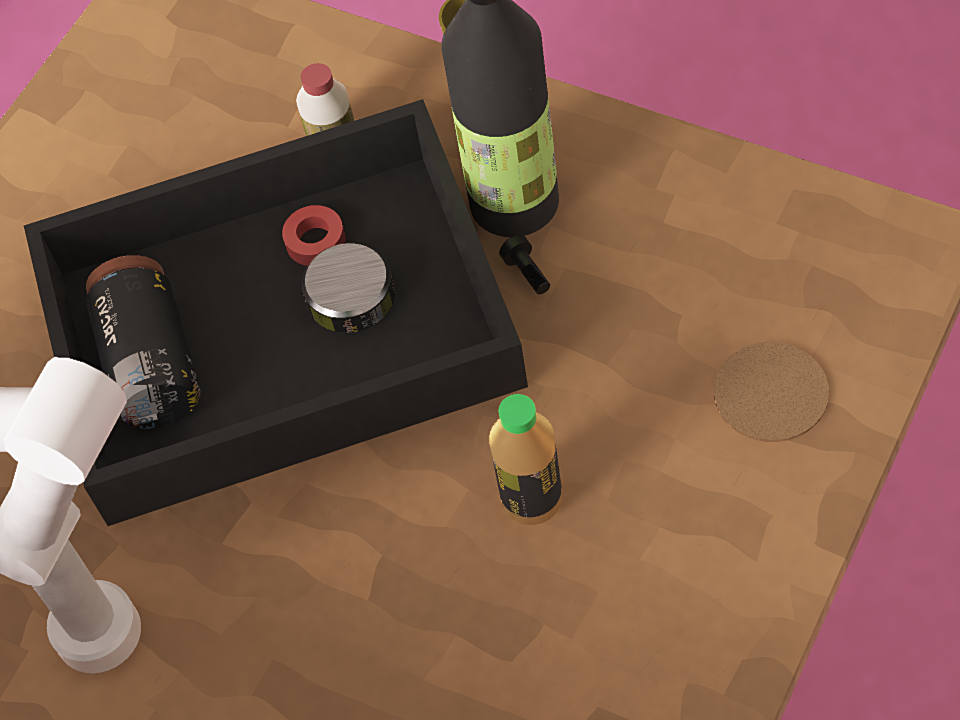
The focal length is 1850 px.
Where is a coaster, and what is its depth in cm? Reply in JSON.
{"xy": [771, 391], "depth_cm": 165.9}
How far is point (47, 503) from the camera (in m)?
1.297
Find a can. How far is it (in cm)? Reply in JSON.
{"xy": [348, 287], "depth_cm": 172.4}
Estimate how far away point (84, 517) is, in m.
1.668
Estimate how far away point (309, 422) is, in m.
1.625
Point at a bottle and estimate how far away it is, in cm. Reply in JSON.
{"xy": [525, 462], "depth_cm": 152.5}
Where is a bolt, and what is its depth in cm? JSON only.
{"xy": [521, 258], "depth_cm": 174.0}
